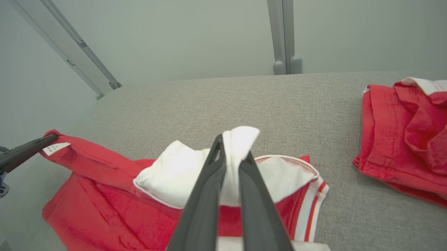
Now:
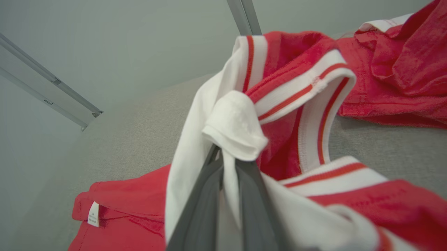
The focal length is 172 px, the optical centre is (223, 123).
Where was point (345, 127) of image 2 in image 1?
[360, 181]
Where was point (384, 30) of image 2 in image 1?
[428, 93]
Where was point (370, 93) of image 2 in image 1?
[396, 159]
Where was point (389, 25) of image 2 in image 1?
[435, 89]
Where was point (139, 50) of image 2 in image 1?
[168, 34]
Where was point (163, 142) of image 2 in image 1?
[172, 139]
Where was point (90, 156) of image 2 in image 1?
[100, 129]
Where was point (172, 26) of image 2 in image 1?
[206, 18]
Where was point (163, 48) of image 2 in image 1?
[192, 38]
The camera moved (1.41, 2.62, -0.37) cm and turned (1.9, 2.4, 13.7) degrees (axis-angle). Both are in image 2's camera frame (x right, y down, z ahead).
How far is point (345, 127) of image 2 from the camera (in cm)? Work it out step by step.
Same point in image 1: (360, 181)
Lens distortion: small
Corrected for the turn = (360, 181) rotated by (-1.9, -2.4, -13.7) degrees = (360, 153)
Shift in y = 153 - 127 = 26 px
Pixels from centre = 153 - 123 = 30 px
Depth = (focal length * move down - pixels from centre * move ahead) / shift = (172 * 2.62 - 30 * (-0.37)) / 26 = (450.64 - (-11.1)) / 26 = 461.74 / 26 = 17.8 cm
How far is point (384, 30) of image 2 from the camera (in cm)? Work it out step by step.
Same point in image 1: (428, 93)
Lens distortion: too large to triangulate
Depth by eye: about 16.3 cm
